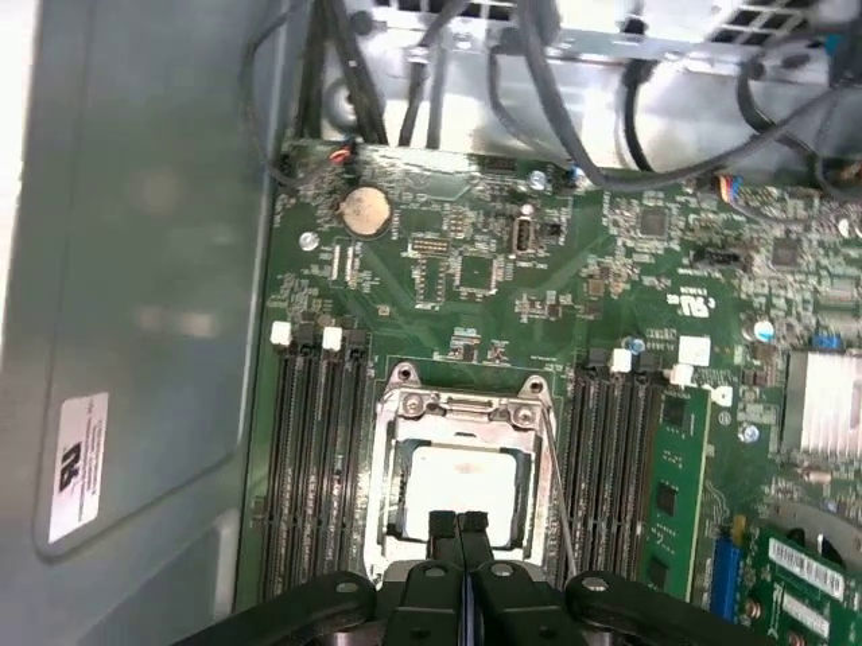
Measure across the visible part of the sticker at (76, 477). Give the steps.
Real span ~ 3.0 cm
Edge pixels: (71, 531), (86, 396)
Span in the image = sqrt((86 - 71)**2 + (531 - 396)**2) = 136 px
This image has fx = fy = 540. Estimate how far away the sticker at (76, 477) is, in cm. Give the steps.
Depth = focal length * real span / span in the image = 540 * 3.0 / 136 = 11.9 cm
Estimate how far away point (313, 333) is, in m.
0.210
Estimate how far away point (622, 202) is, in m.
0.228
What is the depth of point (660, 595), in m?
0.102
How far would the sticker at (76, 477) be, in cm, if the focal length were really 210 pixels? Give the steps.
Depth = focal length * real span / span in the image = 210 * 3.0 / 136 = 4.6 cm
